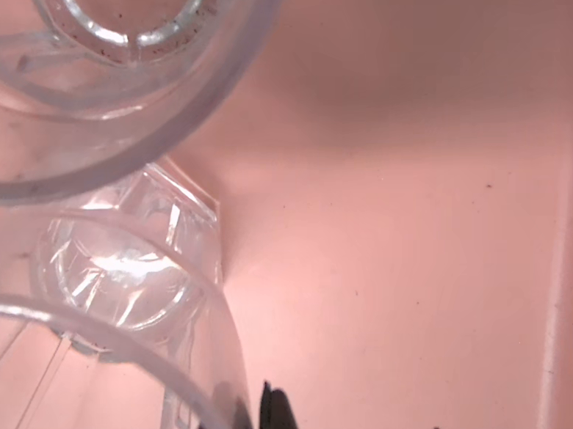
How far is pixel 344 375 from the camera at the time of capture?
0.182 meters

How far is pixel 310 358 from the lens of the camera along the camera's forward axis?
18.0 cm

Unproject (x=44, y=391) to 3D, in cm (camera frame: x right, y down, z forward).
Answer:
(-8.4, 5.6, 17.5)

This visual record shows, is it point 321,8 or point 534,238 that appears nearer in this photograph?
point 321,8

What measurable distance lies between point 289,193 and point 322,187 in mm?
11

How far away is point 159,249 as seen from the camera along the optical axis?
16.1 centimetres

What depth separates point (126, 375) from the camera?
0.175 metres

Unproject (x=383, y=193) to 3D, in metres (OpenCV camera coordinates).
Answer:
(0.031, -0.008, 0.164)

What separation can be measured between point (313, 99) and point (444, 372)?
99 millimetres

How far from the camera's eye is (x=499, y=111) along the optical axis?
159 millimetres

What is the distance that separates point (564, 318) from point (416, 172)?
0.068 meters

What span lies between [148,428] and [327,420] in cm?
6.2

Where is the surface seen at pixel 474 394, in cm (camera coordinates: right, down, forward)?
(6.3, 5.6, 18.8)

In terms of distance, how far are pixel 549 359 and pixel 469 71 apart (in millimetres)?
97

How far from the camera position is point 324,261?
16.9cm

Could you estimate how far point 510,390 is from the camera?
7.43 inches

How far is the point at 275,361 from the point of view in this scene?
7.04 inches

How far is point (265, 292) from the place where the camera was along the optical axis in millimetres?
171

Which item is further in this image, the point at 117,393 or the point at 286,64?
the point at 117,393

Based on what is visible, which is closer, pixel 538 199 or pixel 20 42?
pixel 20 42

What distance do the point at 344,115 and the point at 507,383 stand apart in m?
0.105
